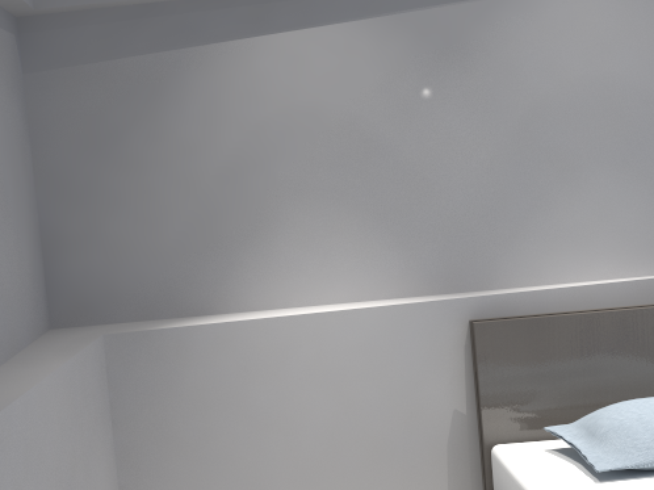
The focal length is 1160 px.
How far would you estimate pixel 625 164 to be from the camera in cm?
414

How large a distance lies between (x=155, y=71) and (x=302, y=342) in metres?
1.07

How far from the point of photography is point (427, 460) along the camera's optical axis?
3997mm

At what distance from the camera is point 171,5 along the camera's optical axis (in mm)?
4014

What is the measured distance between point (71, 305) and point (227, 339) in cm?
61

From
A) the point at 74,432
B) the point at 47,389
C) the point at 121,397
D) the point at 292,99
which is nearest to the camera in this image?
the point at 47,389

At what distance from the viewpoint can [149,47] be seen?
4.02m

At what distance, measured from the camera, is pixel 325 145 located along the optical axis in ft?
13.4

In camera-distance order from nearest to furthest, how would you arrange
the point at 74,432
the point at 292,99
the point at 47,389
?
the point at 47,389 < the point at 74,432 < the point at 292,99

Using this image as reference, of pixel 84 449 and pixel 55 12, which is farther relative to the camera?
pixel 55 12

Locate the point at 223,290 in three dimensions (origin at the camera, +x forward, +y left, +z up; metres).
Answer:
(4.08, 0.36, -0.16)

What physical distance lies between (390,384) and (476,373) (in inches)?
11.3

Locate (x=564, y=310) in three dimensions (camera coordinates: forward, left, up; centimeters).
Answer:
(405, -79, -22)

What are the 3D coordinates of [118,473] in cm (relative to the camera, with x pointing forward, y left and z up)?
(382, 69, -76)

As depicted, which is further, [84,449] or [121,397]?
[121,397]

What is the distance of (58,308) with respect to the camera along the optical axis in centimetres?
405

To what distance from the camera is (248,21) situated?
4036mm

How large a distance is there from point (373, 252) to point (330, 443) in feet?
2.23

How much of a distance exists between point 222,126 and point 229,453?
1.13 metres

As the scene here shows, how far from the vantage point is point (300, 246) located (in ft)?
13.4

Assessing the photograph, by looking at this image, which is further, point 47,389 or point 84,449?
point 84,449

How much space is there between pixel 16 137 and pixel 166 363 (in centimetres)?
90

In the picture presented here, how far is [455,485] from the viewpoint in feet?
13.2
